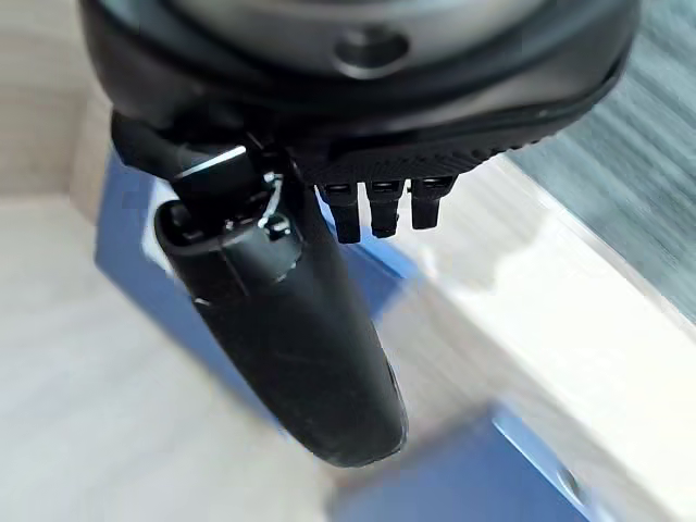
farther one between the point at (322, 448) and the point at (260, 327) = the point at (322, 448)
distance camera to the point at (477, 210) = 21.9 centimetres
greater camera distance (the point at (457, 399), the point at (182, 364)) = the point at (182, 364)
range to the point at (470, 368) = 24.6 centimetres
